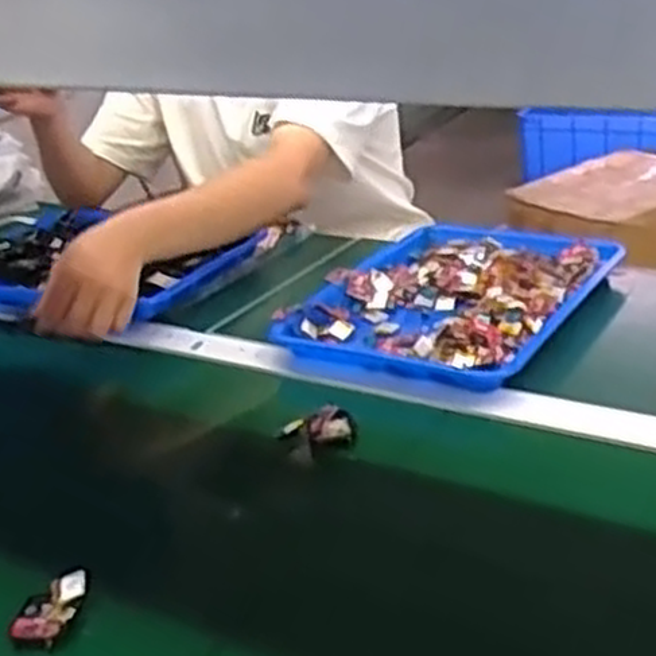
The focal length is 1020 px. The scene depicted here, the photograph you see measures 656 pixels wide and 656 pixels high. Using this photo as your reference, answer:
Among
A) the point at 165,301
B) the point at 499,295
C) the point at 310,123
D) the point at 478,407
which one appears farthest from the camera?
the point at 310,123

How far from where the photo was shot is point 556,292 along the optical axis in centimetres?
91.8

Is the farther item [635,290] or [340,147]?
[340,147]

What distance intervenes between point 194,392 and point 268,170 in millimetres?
239

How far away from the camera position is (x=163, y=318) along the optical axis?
1.02m

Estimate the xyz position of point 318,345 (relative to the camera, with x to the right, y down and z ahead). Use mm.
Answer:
(-8, 16, 917)

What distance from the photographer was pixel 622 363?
89.0 cm

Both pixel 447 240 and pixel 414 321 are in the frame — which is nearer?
pixel 414 321

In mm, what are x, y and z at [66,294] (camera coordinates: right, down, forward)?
(-229, -29, 900)

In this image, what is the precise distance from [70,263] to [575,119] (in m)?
2.08

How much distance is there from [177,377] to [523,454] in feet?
1.18

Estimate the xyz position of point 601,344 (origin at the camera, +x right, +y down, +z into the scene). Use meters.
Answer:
(0.248, 0.015, 0.912)

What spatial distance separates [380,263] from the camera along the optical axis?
102.6 centimetres

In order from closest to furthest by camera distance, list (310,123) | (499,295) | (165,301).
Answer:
(499,295) → (165,301) → (310,123)

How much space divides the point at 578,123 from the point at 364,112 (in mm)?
1647

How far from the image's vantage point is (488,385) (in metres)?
0.82

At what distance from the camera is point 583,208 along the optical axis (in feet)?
7.67

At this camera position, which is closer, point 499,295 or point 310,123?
point 499,295

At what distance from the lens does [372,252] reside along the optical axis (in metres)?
1.05

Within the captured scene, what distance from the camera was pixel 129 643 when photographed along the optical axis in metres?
0.62

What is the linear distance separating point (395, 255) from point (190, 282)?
0.21m

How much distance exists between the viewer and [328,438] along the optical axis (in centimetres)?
80.0

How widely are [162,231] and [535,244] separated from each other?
14.72 inches
